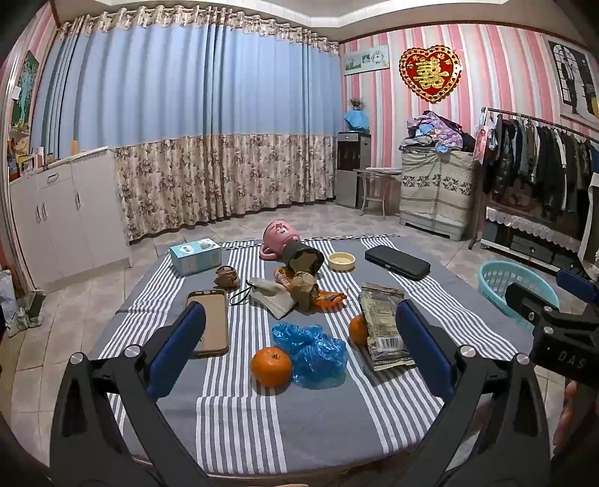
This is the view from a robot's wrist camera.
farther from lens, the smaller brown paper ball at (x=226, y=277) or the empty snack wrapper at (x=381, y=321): The smaller brown paper ball.
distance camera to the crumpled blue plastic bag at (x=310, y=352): 24.2 cm.
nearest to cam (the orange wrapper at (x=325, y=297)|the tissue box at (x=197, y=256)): The orange wrapper.
